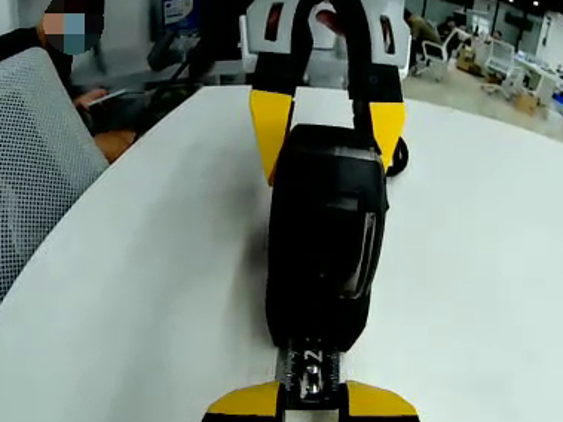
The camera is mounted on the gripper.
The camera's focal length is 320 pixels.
Which is more close to camera, the point at [156, 234] or the point at [109, 361]?
(A) the point at [109, 361] (B) the point at [156, 234]
Answer: (A)
Estimate the camera's range to the point at [554, 70].
(A) 121.1 in (B) 244.6 in
Answer: (A)
Given the point at [413, 217] and the point at [251, 333], return the one farther from the camera.
(A) the point at [251, 333] (B) the point at [413, 217]
Answer: (B)
